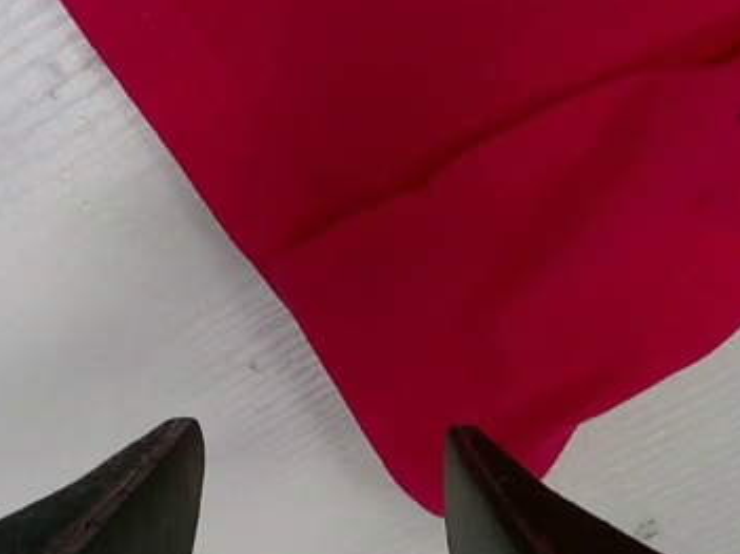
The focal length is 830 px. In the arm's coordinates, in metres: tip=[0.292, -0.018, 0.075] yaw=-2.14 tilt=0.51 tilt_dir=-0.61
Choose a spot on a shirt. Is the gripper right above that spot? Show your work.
Shirt: pixel (426, 460)
Where the gripper would land: (324, 341)
Offset right in the picture ≈ 0.025 m
Offset up in the picture ≈ -0.034 m
Picture right, in the arm's axes = (cos(yaw), sin(yaw)) = (cos(-2.14), sin(-2.14)) = (-0.539, -0.842)
Picture up, in the arm's axes = (-sin(yaw), cos(yaw)) = (0.842, -0.539)
Move = offset right × picture right + offset up × picture up = 0.025 × (-0.539, -0.842) + (-0.034) × (0.842, -0.539) = (-0.042, -0.003) m
Target = tip + move = (0.292, -0.018) + (-0.042, -0.003) = (0.250, -0.021) m
Length of the move = √((-0.042)² + (-0.003)²) = 0.042 m
Lined up (within 0.02 m)? 0.042 ≥ 0.02, so no
